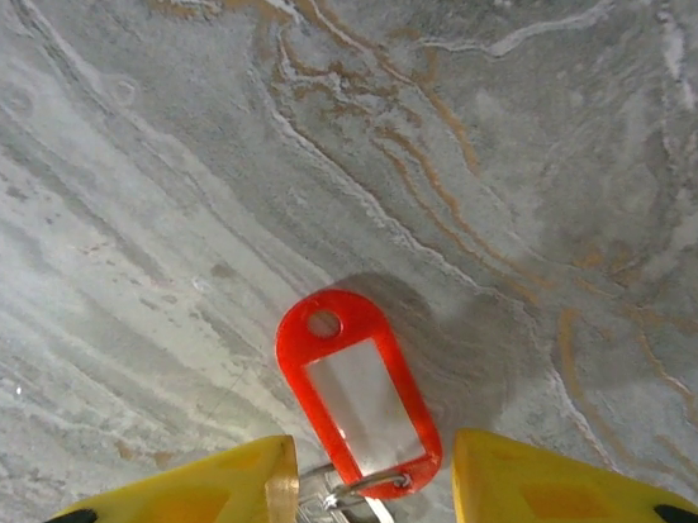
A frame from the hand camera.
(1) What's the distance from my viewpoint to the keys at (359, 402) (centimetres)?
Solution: ~9.6 cm
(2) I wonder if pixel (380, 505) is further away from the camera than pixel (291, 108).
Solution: Yes
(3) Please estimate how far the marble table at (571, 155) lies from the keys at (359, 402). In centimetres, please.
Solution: ~6.0 cm
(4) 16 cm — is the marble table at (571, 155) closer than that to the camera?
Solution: Yes
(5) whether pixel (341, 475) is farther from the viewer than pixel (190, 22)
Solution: Yes
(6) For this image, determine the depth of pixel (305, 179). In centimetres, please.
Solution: ~8.4 cm
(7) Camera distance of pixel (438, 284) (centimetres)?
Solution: ~9.1 cm
